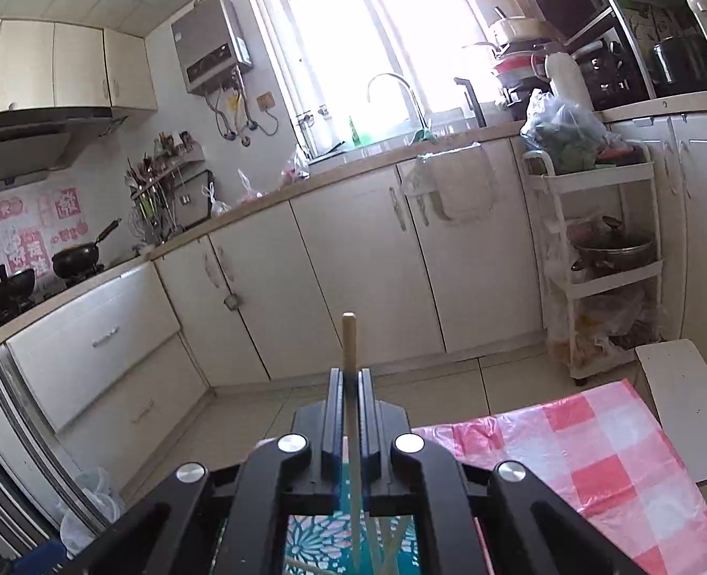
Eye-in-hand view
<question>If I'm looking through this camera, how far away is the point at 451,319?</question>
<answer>I'd estimate 1.07 m.</answer>
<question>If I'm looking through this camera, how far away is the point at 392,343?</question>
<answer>I'd estimate 1.16 m.</answer>
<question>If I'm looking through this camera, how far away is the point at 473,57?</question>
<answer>I'd estimate 1.22 m.</answer>
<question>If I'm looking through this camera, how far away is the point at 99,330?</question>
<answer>I'd estimate 0.89 m.</answer>
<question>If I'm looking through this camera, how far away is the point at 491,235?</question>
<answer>I'd estimate 0.94 m.</answer>
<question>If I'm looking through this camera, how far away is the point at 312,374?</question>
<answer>I'd estimate 1.28 m.</answer>
